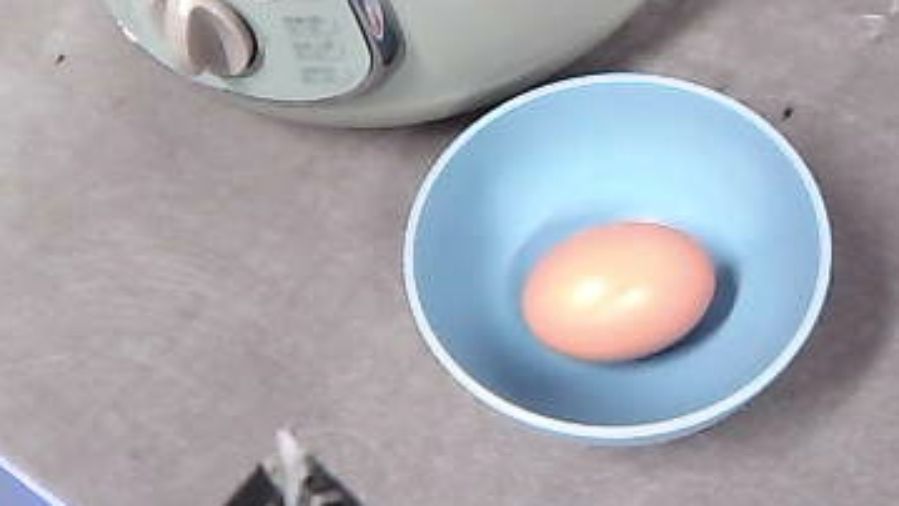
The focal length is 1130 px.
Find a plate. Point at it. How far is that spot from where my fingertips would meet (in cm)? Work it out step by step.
Where the fingertips would meet: pixel (291, 490), depth ≈ 13.4 cm
Plate: pixel (549, 189), depth ≈ 37.9 cm
Forward = object depth − fingertip depth = 37.9 − 13.4 = 24.5 cm
Right of the fingertips ≈ 8.6 cm
Down from the fingertips ≈ -5.4 cm
Straight-line distance = √(forward² + right² + down²) = √(24.5² + 8.6² + (-5.4)²) = 26.5 cm
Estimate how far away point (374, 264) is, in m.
0.416
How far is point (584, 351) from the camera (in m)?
0.352
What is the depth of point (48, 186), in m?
0.474
